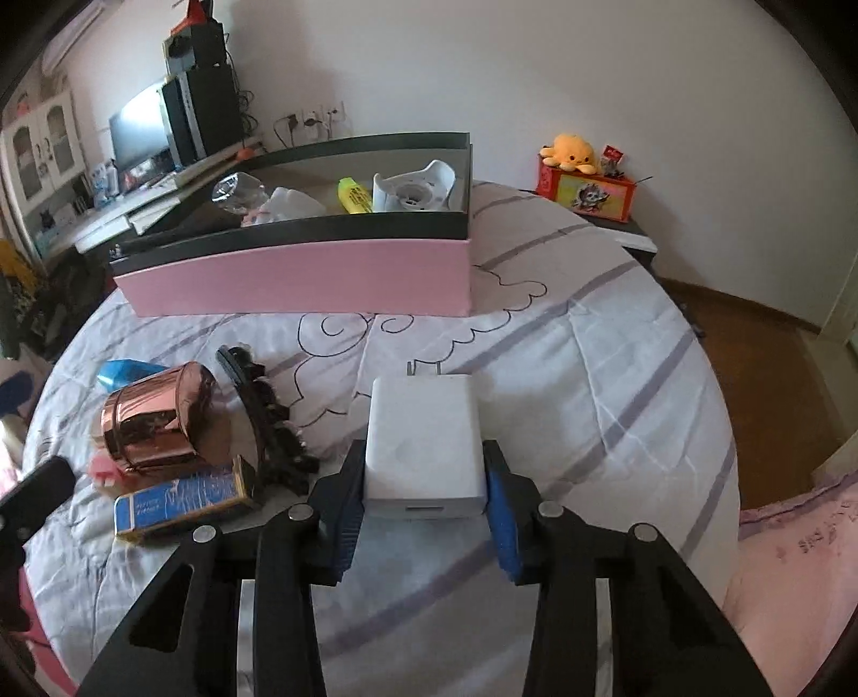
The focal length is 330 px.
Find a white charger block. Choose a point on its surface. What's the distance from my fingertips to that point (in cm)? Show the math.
Where the fingertips would meet: pixel (424, 458), depth ≈ 12.9 cm
White charger block: pixel (424, 444), depth ≈ 10.2 cm
Forward = object depth − fingertip depth = 10.2 − 12.9 = -2.7 cm
Right of the fingertips ≈ 0.0 cm
Down from the fingertips ≈ -1.2 cm
Straight-line distance = √(forward² + right² + down²) = √((-2.7)² + 0.0² + (-1.2)²) = 3.0 cm
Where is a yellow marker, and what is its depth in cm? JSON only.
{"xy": [355, 199], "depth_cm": 25.2}
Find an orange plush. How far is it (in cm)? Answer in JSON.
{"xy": [570, 153], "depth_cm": 80.7}
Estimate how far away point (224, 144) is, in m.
0.83
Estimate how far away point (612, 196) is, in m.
0.87
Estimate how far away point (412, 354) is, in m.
0.15
